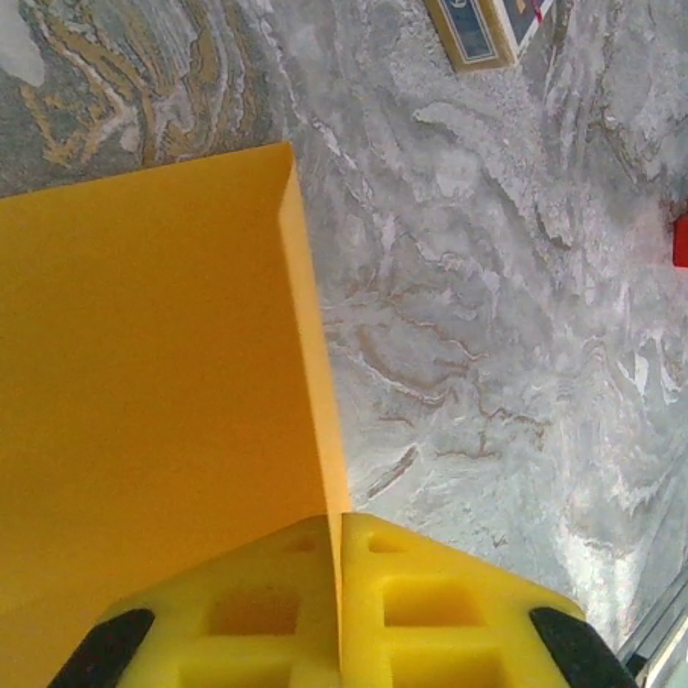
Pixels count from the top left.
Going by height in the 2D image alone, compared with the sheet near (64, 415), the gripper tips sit lower.
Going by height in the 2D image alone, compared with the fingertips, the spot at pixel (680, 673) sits lower.
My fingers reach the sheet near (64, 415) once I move 5cm left, 1cm up and 1cm forward.
